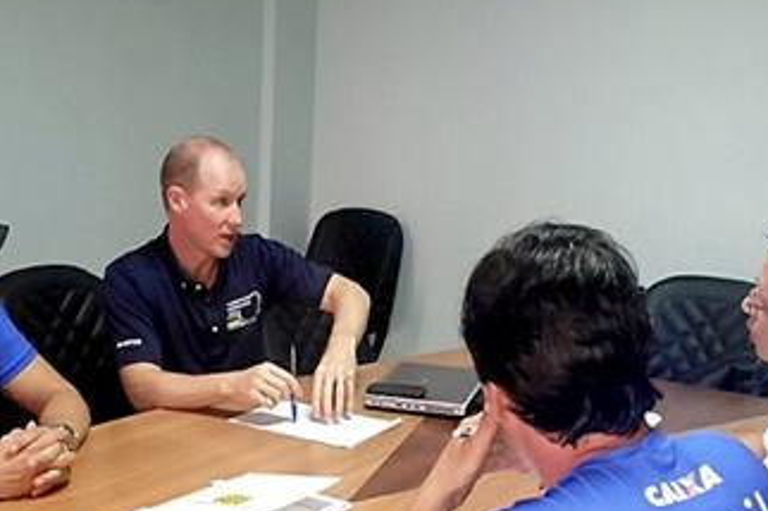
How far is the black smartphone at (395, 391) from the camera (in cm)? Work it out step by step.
Edge pixels: (367, 387), (426, 393)
Actual size parallel to the image plane ≈ 13.4 cm
Apparent size = sqrt((426 - 367)^2 + (393 - 387)^2) = 59 px
Focal length ≈ 1050 px
Depth = focal length * actual size / apparent size = 1050 * 13.4 / 59 = 238.5 cm
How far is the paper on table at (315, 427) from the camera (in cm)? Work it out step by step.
Edge pixels: (231, 419), (399, 422)
Actual size parallel to the image plane ≈ 35.7 cm
Apparent size = sqrt((399 - 231)^2 + (422 - 419)^2) = 168 px
Depth = focal length * actual size / apparent size = 1050 * 35.7 / 168 = 223.1 cm
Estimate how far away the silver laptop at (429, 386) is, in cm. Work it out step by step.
Edge pixels: (364, 388), (477, 401)
Actual size parallel to the image plane ≈ 25.7 cm
Apparent size = sqrt((477 - 364)^2 + (401 - 388)^2) = 114 px
Depth = focal length * actual size / apparent size = 1050 * 25.7 / 114 = 236.7 cm
